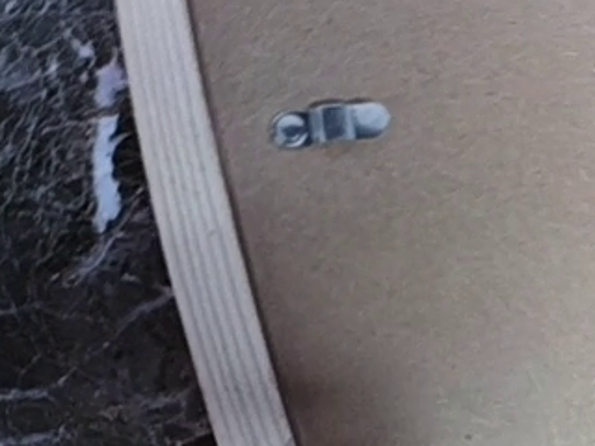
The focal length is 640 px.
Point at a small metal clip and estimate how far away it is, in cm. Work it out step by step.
Pixel: (331, 119)
Edges: (272, 131), (388, 114)
Size in pixels = √((388 - 272)² + (131 - 114)²) = 117 px
Real size ≈ 2.6 cm
Depth = focal length × real size / size in pixels = 640 × 2.6 / 117 = 14.2 cm
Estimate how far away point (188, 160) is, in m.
0.13
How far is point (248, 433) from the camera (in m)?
0.13
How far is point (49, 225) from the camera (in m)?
0.13
